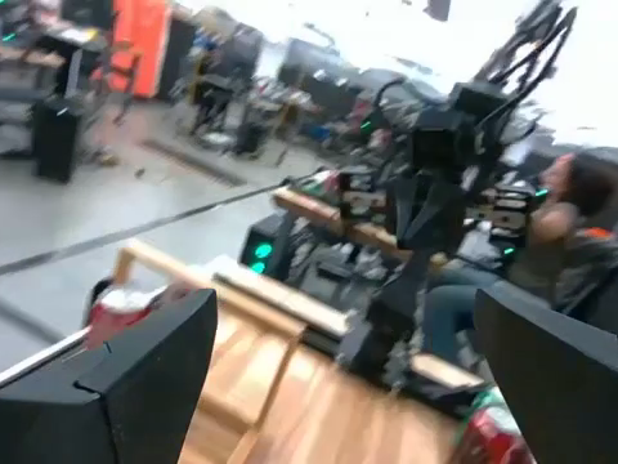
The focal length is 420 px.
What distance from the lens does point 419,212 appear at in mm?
381

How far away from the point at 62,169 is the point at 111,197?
0.419 metres

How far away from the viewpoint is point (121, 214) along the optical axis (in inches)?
122.70

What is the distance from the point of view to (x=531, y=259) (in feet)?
5.733

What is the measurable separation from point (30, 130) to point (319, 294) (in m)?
2.904

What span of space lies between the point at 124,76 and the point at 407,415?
5.955 meters

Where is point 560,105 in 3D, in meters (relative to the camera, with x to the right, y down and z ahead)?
(2.700, -1.360, 4.427)

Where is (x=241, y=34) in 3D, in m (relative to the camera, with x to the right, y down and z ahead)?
(-0.857, -2.513, 5.307)

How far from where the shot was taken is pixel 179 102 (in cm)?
577.9

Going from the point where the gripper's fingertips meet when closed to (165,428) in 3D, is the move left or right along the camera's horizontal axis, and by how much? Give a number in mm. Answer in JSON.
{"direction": "left", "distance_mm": 38}

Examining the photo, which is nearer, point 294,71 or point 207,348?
point 207,348

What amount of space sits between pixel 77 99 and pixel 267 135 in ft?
8.445

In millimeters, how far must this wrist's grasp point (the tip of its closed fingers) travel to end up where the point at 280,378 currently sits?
430

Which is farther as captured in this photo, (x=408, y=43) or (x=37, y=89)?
(x=408, y=43)

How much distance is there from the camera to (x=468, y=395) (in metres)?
0.704

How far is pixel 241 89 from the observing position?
549.4 cm

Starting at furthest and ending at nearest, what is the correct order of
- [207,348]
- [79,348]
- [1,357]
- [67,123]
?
[67,123] > [1,357] > [79,348] > [207,348]

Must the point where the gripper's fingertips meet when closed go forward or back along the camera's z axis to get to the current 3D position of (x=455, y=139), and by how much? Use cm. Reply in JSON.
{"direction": "forward", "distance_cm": 27.2}

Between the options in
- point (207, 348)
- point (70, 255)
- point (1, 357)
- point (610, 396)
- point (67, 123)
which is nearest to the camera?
point (610, 396)

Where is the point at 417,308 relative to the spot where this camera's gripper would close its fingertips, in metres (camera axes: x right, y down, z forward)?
(0.171, 0.108, 0.583)

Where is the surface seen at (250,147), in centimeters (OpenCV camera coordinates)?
(-79.3, -114.4, 568.3)

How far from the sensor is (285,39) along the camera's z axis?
5.271m

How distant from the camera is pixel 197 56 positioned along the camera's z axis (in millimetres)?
5431

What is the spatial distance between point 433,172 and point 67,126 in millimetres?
3508

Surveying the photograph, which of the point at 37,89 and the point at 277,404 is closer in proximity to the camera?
the point at 277,404

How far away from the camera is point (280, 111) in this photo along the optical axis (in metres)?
5.523

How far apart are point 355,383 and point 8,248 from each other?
89.96 inches
